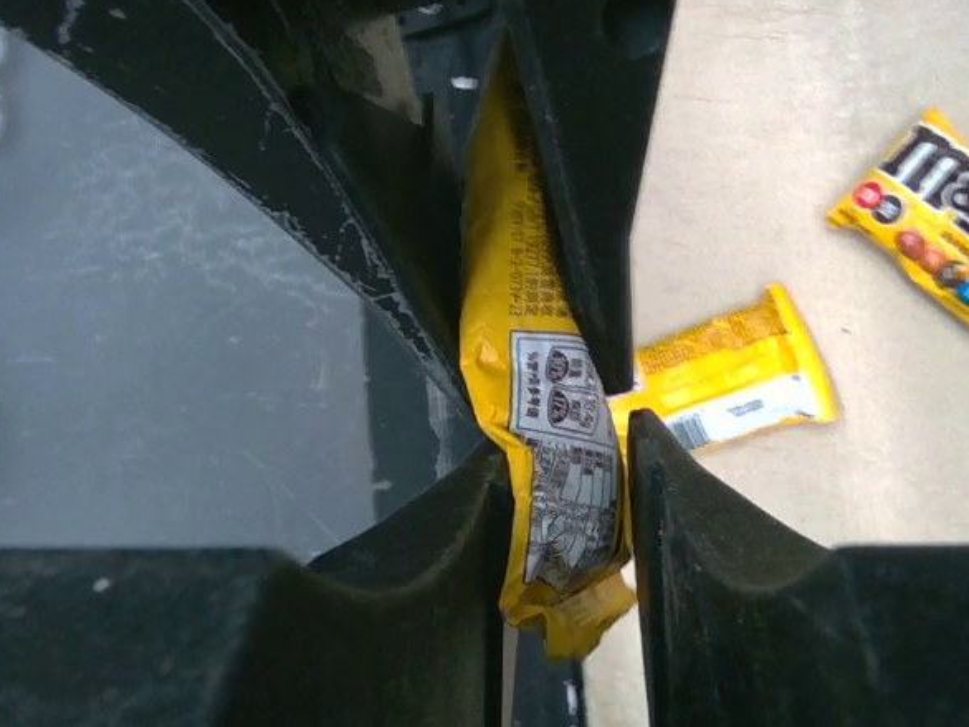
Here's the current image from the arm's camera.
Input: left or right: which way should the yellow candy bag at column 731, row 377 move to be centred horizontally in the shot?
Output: left
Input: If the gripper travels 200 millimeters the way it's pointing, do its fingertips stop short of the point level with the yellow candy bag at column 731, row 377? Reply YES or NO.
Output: NO
